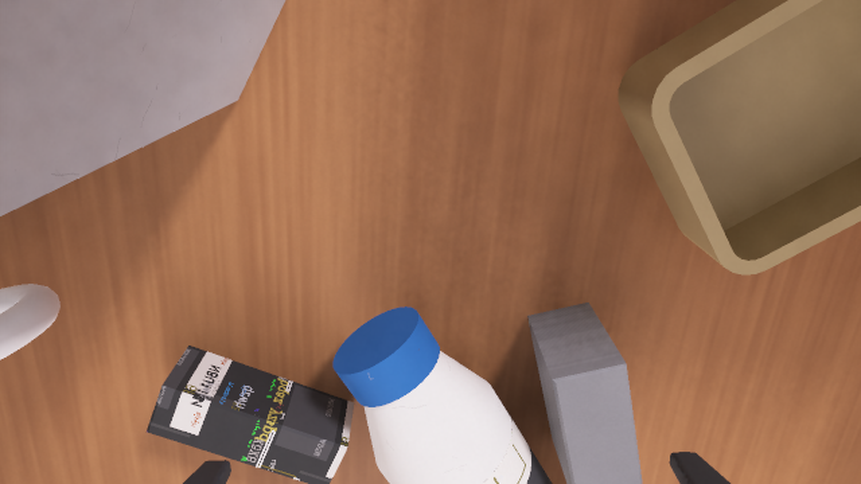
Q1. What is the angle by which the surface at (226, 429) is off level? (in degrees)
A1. 0 deg

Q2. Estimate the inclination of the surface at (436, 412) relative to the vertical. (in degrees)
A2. 55 deg

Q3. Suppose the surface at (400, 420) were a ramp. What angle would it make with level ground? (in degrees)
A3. 23 deg

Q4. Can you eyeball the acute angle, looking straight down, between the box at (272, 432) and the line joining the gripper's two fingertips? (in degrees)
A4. 26 deg

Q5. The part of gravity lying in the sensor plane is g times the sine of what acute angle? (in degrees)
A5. 21 deg

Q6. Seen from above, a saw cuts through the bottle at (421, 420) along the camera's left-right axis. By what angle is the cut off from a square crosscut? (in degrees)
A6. 25 deg

